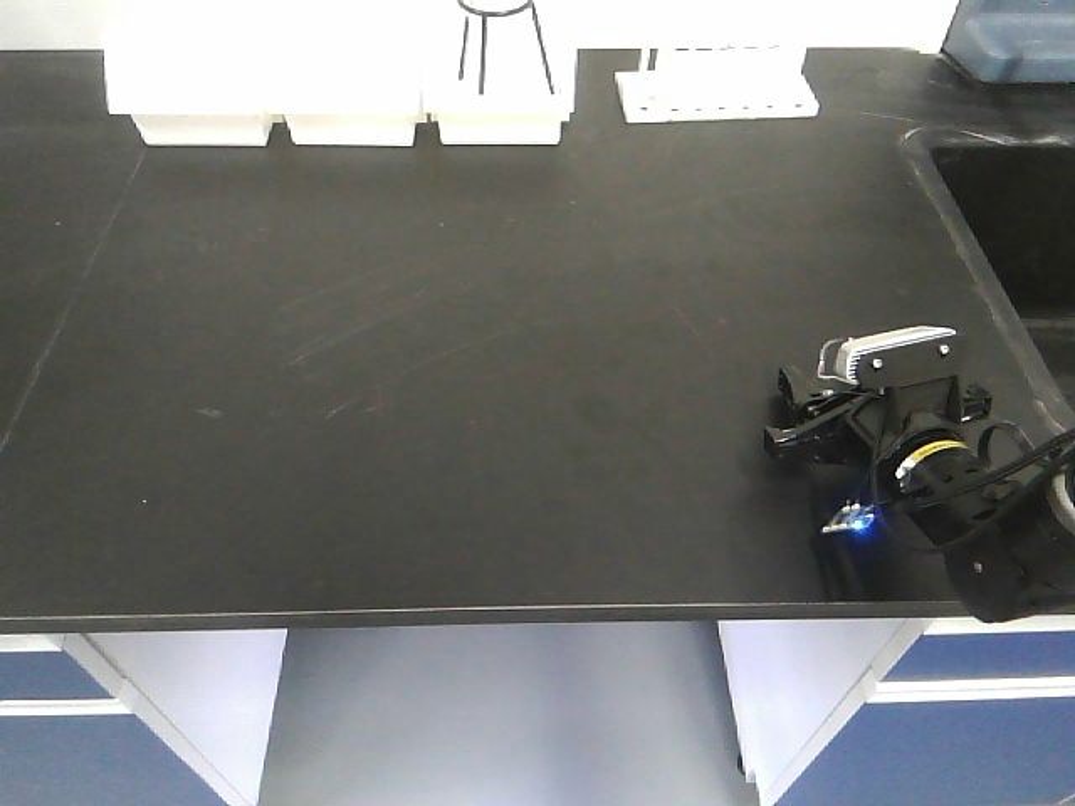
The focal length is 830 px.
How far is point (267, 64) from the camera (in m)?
0.848
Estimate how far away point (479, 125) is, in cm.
88.1
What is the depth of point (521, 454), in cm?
63.8
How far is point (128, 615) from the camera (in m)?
0.556
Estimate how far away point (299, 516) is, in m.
0.602
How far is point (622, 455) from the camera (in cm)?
63.8
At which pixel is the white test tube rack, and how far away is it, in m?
(753, 81), 0.943 m
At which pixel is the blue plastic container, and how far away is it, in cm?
(995, 41), 96.5 cm
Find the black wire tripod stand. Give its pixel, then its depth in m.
(482, 34), 1.001 m
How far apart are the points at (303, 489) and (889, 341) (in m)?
0.423
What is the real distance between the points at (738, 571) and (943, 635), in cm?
21.7
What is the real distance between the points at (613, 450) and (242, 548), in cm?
28.2
